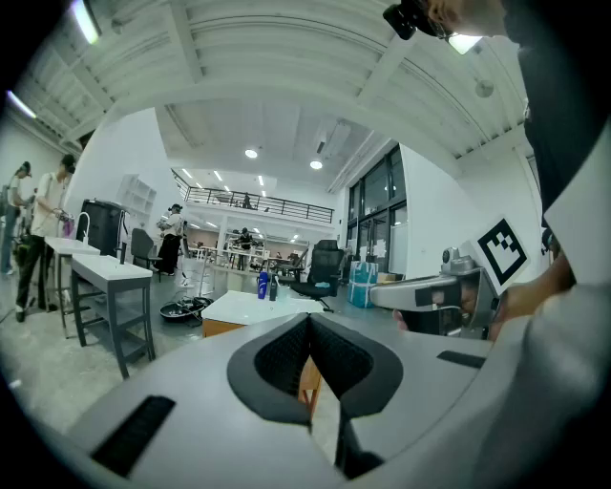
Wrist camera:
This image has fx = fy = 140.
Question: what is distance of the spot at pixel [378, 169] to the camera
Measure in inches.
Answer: The z-distance from the camera to the spot at pixel [378, 169] is 173.2 inches.

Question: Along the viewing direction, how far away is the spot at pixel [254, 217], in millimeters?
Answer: From where the picture was taken, the spot at pixel [254, 217] is about 5897 millimeters away.

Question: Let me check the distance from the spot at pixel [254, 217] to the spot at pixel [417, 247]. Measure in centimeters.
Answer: As the crow flies, the spot at pixel [254, 217] to the spot at pixel [417, 247] is 572.0 centimeters.

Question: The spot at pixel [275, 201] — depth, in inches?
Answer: In this image, the depth of the spot at pixel [275, 201] is roughly 256.4 inches.

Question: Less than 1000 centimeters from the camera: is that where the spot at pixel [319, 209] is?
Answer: Yes.

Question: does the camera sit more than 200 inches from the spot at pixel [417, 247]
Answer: No.

